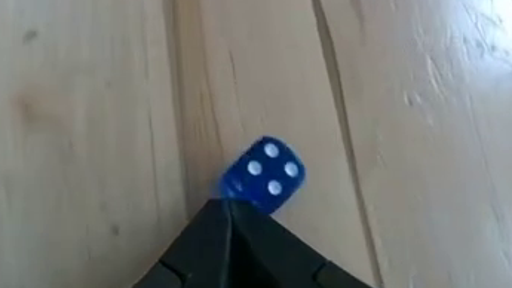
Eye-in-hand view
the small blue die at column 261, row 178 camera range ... 10.6cm
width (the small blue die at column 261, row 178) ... 1.6cm
